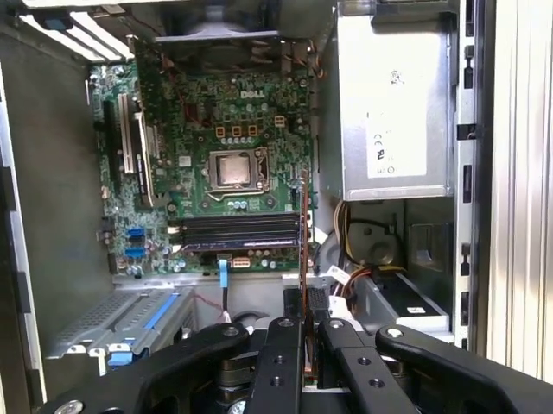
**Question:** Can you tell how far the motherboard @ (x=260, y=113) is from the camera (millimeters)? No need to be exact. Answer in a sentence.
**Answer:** The motherboard @ (x=260, y=113) sits 381 millimetres from the camera.

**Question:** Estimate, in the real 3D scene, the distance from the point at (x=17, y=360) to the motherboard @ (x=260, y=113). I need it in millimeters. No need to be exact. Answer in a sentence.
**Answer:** Taking depth into account, the point at (x=17, y=360) and the motherboard @ (x=260, y=113) are 310 millimetres apart.

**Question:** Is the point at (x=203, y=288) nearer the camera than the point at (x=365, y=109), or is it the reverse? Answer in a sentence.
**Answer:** Looking at the point at (x=203, y=288) and the point at (x=365, y=109), what sits nearer the lens is the point at (x=365, y=109).

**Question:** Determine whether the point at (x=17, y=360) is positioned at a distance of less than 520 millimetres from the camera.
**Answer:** Yes.

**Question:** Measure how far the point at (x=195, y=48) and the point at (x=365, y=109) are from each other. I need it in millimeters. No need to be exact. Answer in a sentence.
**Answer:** The distance separating the point at (x=195, y=48) and the point at (x=365, y=109) is roughly 137 millimetres.

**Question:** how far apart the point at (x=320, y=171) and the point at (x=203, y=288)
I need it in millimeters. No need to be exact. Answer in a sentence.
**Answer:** The estimated distance from the point at (x=203, y=288) to the point at (x=320, y=171) is 202 millimetres.

